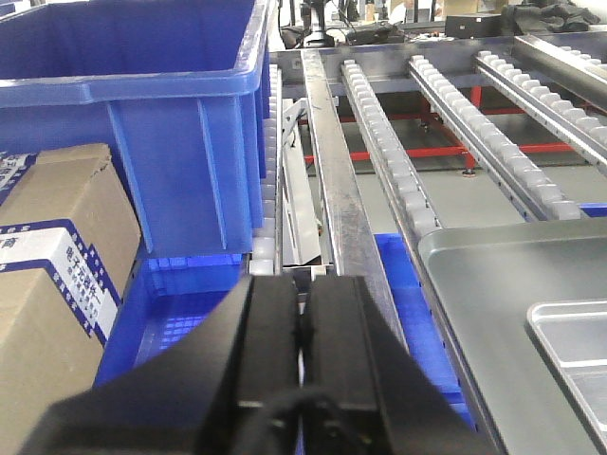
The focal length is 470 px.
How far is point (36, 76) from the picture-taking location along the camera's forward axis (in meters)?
0.66

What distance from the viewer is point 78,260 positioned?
0.31m

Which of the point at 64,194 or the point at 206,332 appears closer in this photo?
the point at 206,332

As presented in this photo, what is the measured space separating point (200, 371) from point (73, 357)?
255mm

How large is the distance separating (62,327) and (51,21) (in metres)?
0.61

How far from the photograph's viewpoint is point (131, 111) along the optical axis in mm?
342

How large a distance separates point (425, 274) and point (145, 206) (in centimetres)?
24.7

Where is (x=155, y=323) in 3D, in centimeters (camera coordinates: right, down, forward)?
(-30.6, 26.2, 105.1)

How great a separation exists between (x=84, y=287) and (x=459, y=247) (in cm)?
31.0

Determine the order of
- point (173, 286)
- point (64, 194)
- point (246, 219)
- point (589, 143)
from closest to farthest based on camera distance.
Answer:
1. point (64, 194)
2. point (246, 219)
3. point (589, 143)
4. point (173, 286)

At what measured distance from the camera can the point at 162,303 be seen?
111.3cm

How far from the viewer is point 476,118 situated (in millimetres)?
718

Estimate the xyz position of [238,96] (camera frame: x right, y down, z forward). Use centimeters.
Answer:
(-3.9, -8.0, 34.1)

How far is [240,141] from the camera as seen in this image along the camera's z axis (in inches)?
14.25

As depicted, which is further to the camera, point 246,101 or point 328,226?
point 328,226

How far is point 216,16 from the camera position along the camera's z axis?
0.73m

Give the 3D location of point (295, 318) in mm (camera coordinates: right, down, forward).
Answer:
(1, 24, 102)

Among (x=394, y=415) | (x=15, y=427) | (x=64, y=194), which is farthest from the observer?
(x=64, y=194)

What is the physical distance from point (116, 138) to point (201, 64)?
0.43 metres

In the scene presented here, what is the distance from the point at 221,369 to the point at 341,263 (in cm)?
34.1

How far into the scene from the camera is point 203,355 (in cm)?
8.1

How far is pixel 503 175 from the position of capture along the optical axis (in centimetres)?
58.6

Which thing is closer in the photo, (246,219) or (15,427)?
(15,427)
